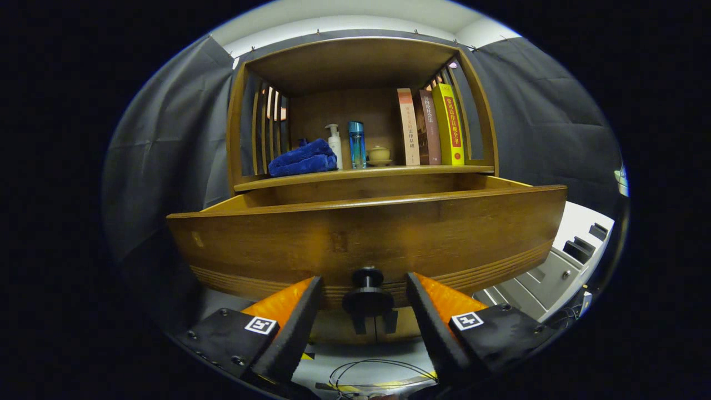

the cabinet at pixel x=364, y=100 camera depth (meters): 0.600
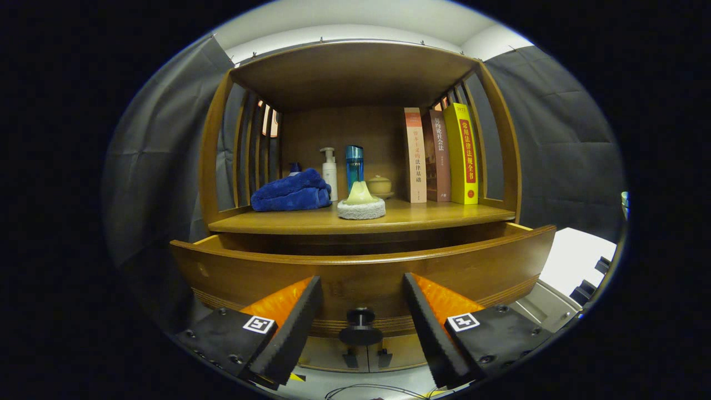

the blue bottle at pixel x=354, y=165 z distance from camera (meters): 0.529
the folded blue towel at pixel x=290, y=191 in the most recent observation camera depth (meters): 0.392
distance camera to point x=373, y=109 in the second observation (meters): 0.563
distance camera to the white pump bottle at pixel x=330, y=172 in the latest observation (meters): 0.551
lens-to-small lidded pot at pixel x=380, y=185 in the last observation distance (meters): 0.515
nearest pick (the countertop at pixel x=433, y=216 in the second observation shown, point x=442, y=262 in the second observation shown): point x=442, y=262 in the second observation shown
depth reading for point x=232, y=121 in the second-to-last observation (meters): 0.290
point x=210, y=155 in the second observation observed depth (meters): 0.244
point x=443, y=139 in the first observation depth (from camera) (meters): 0.450
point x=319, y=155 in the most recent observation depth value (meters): 0.588
